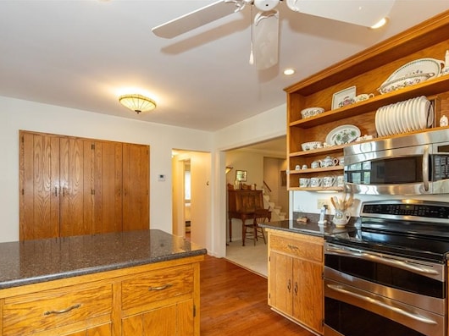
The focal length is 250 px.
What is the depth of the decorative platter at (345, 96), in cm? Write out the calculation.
Edge pixels: (331, 103), (356, 91)
Physical size ~ 28.4 cm
Size in the image = sqrt((356 - 331)**2 + (103 - 91)**2) = 28 px
Depth = focal length * physical size / size in the image = 250 * 28.4 / 28 = 253.6 cm
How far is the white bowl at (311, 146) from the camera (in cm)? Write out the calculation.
Edge pixels: (301, 147), (322, 144)
Physical size ~ 23.2 cm
Size in the image = sqrt((322 - 301)**2 + (147 - 144)**2) = 21 px
Depth = focal length * physical size / size in the image = 250 * 23.2 / 21 = 276.2 cm
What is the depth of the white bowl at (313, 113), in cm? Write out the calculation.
Edge pixels: (300, 114), (324, 108)
Physical size ~ 25.5 cm
Size in the image = sqrt((324 - 300)**2 + (114 - 108)**2) = 25 px
Depth = focal length * physical size / size in the image = 250 * 25.5 / 25 = 255.0 cm
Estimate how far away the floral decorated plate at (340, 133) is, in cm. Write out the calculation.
Edge pixels: (324, 140), (361, 132)
Physical size ~ 37.8 cm
Size in the image = sqrt((361 - 324)**2 + (140 - 132)**2) = 38 px
Depth = focal length * physical size / size in the image = 250 * 37.8 / 38 = 248.7 cm
